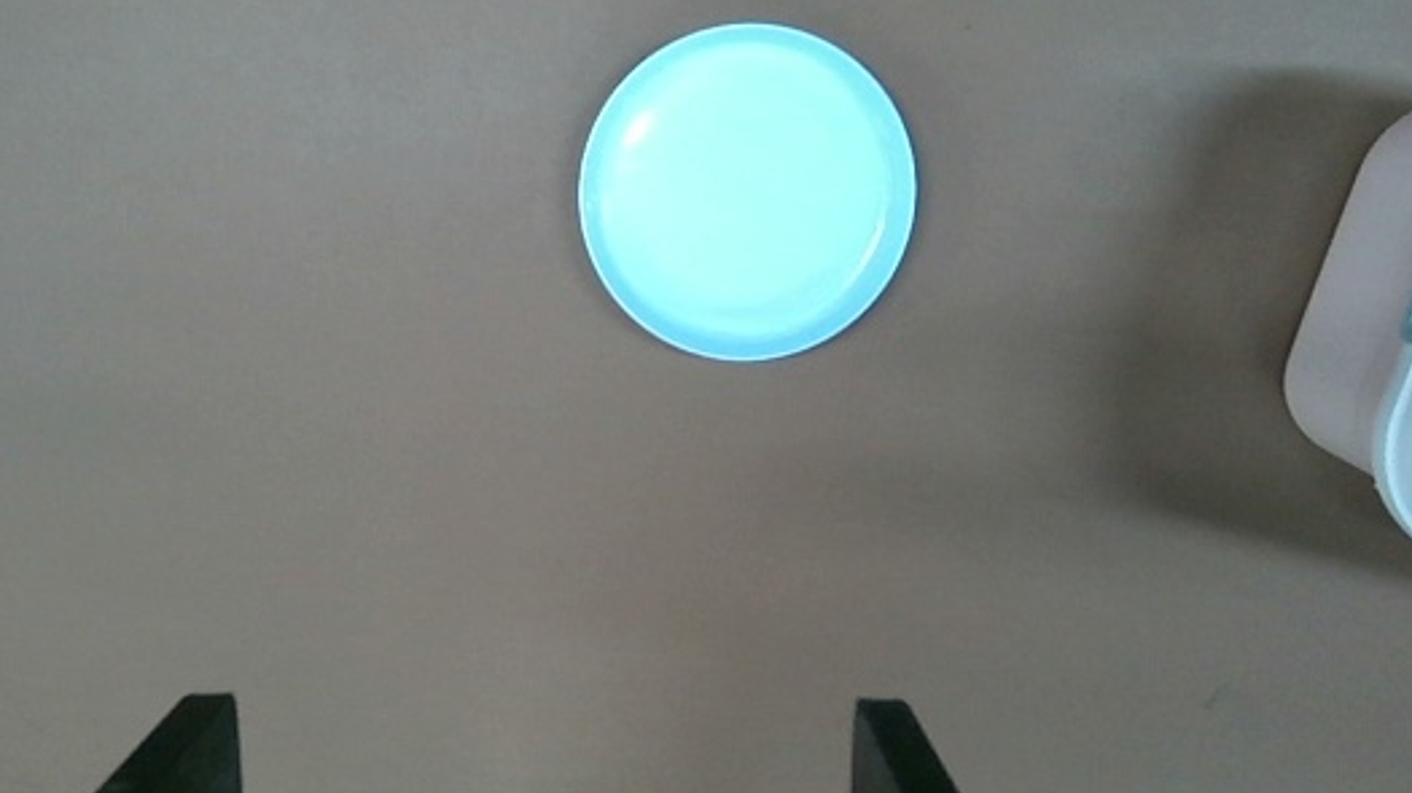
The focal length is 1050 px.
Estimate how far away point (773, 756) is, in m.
0.656
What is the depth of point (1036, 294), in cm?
59.1
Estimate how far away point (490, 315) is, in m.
0.625
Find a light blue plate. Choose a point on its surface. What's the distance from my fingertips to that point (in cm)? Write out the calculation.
Where the fingertips would meet: pixel (545, 757), depth: about 16.4 cm
Light blue plate: pixel (749, 189), depth: about 58.8 cm
Forward = object depth - fingertip depth = 58.8 - 16.4 = 42.4 cm
Right of the fingertips: about 8.8 cm
Down from the fingertips: about -16.1 cm
Total distance = sqrt(forward^2 + right^2 + down^2) = sqrt(42.4^2 + 8.8^2 + (-16.1)^2) = 46.2 cm
